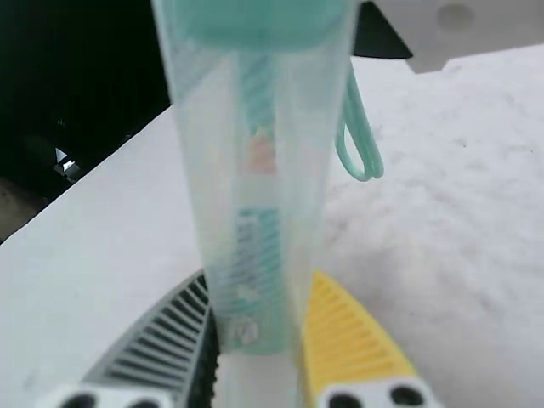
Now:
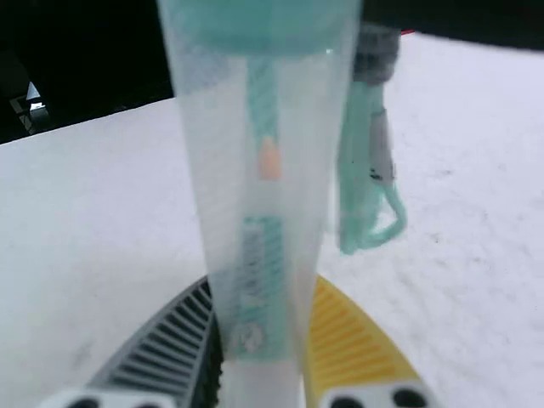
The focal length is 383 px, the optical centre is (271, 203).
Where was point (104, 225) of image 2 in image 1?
[148, 253]
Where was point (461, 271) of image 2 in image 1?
[502, 165]
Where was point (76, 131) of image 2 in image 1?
[100, 178]
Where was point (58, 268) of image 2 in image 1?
[123, 305]
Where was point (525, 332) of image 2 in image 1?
out of view
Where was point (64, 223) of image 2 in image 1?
[116, 264]
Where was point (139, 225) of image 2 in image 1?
[178, 241]
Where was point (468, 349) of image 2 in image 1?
[532, 244]
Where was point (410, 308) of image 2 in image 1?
[456, 223]
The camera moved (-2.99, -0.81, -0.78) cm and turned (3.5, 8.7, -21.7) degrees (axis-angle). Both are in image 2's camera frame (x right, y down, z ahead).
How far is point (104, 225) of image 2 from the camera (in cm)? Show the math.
In image 1: (148, 253)
Lens distortion: small
With the camera's turn undone = (148, 253) rotated by (-3.5, -8.7, 21.7) degrees = (65, 216)
Shift in x = 65 − 104 = -39 px
Pixels from centre = 65 − 271 = -206 px
Depth = (focal length × move right − pixels from centre × move ahead) ÷ shift = (383 × (-2.99) − (-206) × (-0.78)) ÷ (-39) = (-1145.17 − 160.68) ÷ (-39) = -1305.85 ÷ (-39) = 33.5 cm
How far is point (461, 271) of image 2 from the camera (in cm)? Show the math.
In image 1: (502, 165)
Lens distortion: small
With the camera's turn undone = (502, 165) rotated by (-3.5, -8.7, 21.7) degrees = (424, 261)
Shift in x = 424 − 461 = -37 px
Pixels from centre = 424 − 271 = 153 px
Depth = (focal length × move right − pixels from centre × move ahead) ÷ shift = (383 × (-2.99) − 153 × (-0.78)) ÷ (-37) = (-1145.17 − (-119.34)) ÷ (-37) = -1025.83 ÷ (-37) = 27.7 cm
